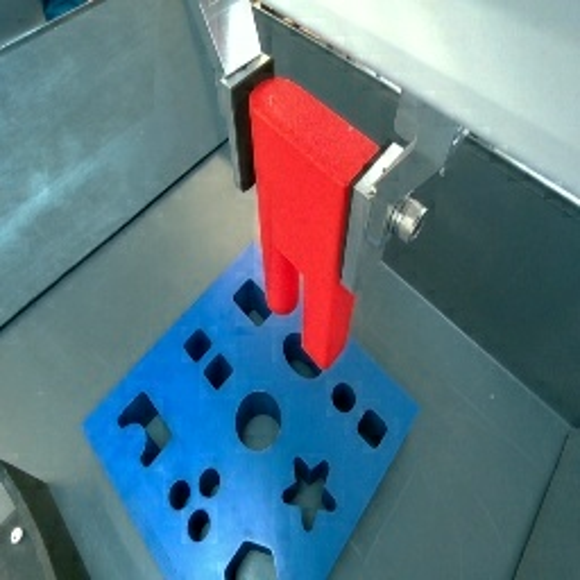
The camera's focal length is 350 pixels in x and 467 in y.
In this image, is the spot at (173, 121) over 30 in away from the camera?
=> No
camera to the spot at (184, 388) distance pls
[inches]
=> 13.7
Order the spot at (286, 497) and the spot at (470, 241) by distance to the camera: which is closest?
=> spot at (286, 497)
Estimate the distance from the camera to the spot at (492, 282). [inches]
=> 14.6
